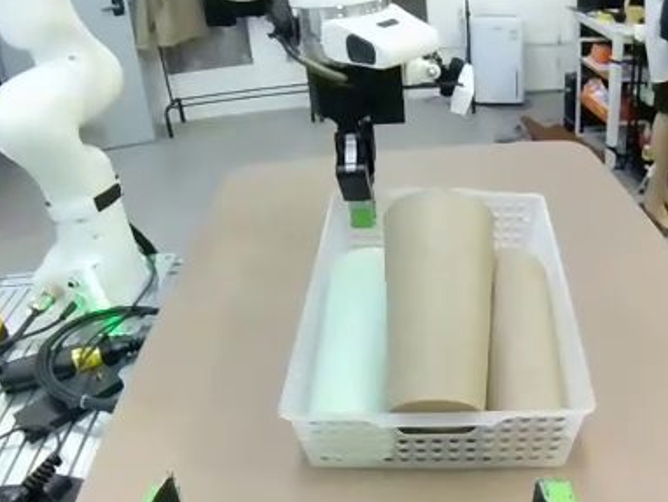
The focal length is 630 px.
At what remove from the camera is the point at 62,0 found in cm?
76.7

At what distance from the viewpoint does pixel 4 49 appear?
3754 millimetres

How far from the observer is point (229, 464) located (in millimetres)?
475

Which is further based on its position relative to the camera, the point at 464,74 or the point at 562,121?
the point at 562,121

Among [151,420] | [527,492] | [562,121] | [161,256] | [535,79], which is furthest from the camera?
[535,79]

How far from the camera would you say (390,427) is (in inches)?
16.02

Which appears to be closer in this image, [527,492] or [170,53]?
[527,492]

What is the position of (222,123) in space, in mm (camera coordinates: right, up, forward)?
(-752, 872, 4225)

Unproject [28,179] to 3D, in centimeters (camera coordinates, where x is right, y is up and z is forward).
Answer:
(-203.6, 50.9, 391.1)

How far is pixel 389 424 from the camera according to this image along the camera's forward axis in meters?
0.401

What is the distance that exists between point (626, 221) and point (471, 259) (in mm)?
399

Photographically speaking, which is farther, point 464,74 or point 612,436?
point 464,74

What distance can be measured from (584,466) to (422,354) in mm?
158

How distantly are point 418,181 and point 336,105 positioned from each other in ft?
1.280

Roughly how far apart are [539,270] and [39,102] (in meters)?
0.631

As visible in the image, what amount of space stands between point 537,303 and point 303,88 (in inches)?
154.30

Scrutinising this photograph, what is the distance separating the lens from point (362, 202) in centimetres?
60.8

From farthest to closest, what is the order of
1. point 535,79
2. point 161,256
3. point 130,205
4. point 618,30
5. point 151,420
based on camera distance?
point 535,79 > point 130,205 > point 618,30 > point 161,256 > point 151,420

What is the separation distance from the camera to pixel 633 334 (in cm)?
55.1

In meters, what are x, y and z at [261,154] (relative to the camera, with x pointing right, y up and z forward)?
(-0.411, 0.548, 3.572)

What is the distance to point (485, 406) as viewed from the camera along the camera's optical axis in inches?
15.68

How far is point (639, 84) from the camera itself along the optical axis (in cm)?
273.2

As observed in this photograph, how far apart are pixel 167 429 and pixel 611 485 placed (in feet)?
1.188
